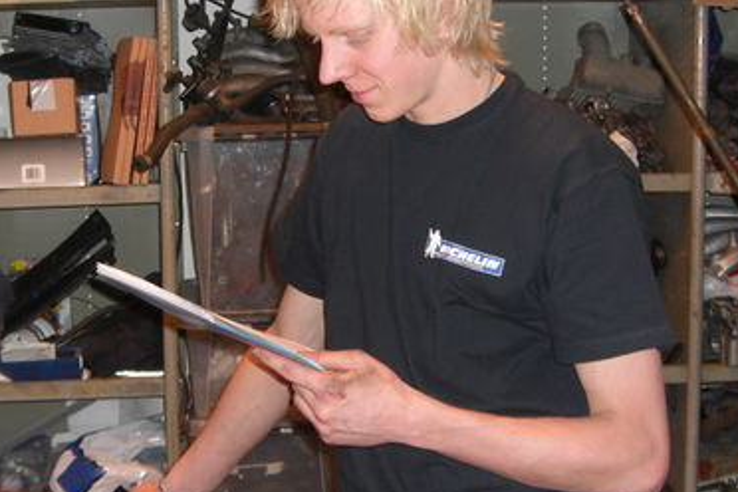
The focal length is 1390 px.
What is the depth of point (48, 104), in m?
3.05
